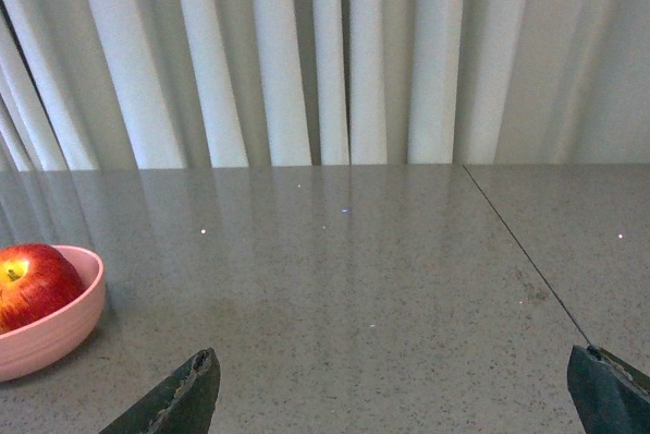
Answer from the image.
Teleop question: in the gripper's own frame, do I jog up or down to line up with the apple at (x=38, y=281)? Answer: For pointing at the apple at (x=38, y=281), the required vertical shift in the end effector's frame is down.
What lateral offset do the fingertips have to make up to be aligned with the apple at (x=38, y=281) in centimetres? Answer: With respect to the gripper tips, the lateral displacement of the apple at (x=38, y=281) is 23.5 cm left.
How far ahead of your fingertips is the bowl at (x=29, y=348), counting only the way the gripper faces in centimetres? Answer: The bowl at (x=29, y=348) lies ahead of the gripper tips, along the gripper axis, by 13.9 cm.
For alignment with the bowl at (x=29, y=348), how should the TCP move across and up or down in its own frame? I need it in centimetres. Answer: The in-plane displacement from the gripper axis to the bowl at (x=29, y=348) amounts to 21.6 cm left and 12.2 cm down.
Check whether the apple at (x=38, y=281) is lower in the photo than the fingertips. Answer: No.
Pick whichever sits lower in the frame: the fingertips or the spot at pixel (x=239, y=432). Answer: In the frame, the spot at pixel (x=239, y=432) appears lower than the fingertips.
